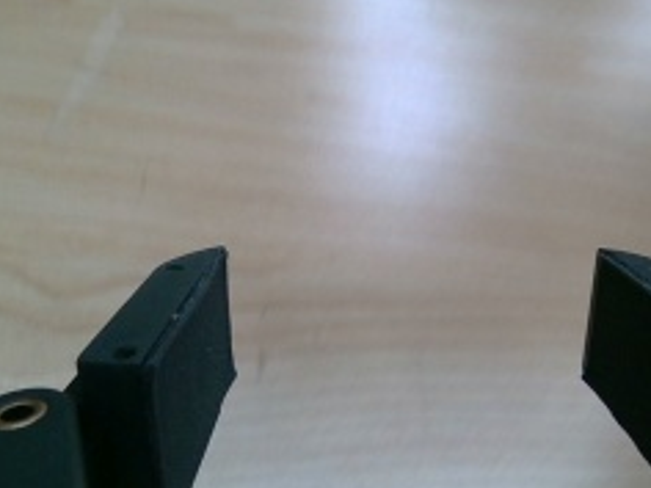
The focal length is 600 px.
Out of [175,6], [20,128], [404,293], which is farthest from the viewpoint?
[175,6]

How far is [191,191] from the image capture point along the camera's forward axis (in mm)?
210

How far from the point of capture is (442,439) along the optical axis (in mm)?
164

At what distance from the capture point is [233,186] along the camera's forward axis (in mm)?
214

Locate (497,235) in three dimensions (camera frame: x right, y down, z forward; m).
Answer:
(0.064, -0.003, 0.217)

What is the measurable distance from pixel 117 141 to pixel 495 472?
0.167 m

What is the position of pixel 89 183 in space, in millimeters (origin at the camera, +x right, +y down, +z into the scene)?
(-79, -20, 206)

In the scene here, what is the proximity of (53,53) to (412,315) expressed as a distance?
17.9cm

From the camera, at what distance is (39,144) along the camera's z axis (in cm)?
21.3

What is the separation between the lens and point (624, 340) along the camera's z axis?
3.36 inches

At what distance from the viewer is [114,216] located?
0.198 meters

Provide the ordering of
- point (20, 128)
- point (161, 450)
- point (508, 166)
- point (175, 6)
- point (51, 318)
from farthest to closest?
point (175, 6)
point (508, 166)
point (20, 128)
point (51, 318)
point (161, 450)

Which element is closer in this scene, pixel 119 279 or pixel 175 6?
pixel 119 279

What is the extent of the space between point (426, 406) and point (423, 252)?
0.190 feet

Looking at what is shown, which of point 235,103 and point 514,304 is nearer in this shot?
point 514,304

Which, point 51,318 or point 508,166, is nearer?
point 51,318

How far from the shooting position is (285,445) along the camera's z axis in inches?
6.19

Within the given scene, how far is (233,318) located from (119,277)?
0.037 metres

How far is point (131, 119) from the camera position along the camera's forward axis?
22.9cm

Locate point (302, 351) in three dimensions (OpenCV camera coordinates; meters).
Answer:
(-0.007, 0.032, 0.175)

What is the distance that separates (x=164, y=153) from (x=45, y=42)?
8.1 cm

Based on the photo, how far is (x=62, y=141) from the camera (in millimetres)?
216
